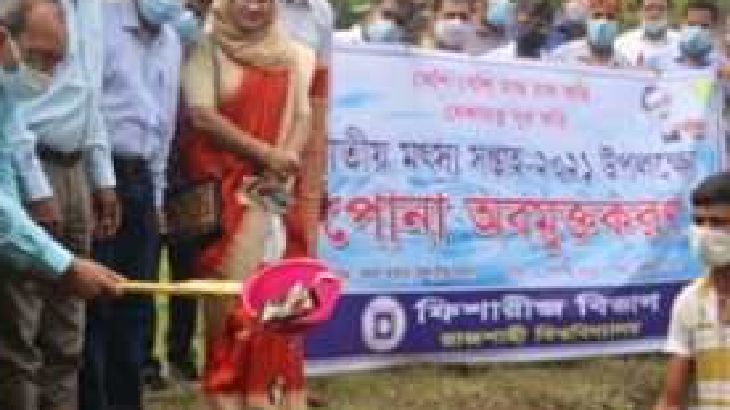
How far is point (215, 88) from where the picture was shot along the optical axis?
22.3ft

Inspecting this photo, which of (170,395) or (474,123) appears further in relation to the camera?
(474,123)

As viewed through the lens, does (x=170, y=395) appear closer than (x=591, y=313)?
Yes

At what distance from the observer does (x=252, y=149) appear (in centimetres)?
673

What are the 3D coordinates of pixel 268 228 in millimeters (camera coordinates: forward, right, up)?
(6892, -387, -95)

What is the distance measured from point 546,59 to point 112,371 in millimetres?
4031

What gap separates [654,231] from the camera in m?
9.59

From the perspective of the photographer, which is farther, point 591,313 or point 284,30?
point 591,313

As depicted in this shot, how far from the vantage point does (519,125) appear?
29.7 feet

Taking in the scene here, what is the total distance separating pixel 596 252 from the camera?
9.30 metres

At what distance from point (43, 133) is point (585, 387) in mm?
3829

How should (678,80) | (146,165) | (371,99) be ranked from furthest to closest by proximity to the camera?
(678,80), (371,99), (146,165)

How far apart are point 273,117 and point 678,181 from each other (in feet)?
11.8

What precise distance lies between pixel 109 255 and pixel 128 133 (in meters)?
0.48

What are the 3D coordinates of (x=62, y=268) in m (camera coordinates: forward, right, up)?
(5.14, -0.91, -0.19)

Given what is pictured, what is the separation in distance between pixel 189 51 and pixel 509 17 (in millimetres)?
3394

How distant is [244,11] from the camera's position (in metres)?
6.69

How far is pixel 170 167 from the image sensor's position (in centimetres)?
697

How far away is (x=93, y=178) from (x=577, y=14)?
5084 mm

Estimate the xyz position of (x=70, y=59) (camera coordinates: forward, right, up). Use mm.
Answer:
(5679, -980, 484)

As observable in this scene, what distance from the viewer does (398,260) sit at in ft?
27.3

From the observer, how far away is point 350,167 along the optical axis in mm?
8197

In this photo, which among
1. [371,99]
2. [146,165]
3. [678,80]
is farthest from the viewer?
[678,80]
